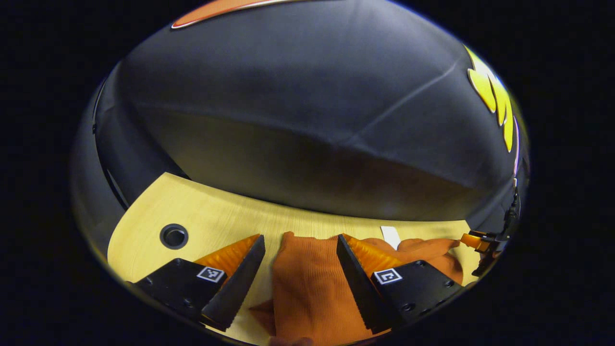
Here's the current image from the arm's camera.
Query: Estimate the camera's range to the surface at x=276, y=188. Report lengths in centimeters. Number only.
Result: 21.8
Query: What is the direct line distance between the surface at x=239, y=154 and the surface at x=276, y=188? Report lengths in centimeters. Number only.
Result: 7.8
Query: Camera-to-surface at x=215, y=90 range? Report lengths in centimeters. Number only.
Result: 11.0
Query: Checking: how far is the surface at x=217, y=242 from my camera right now? Report lengths in centimeters. Number only.
Result: 16.9
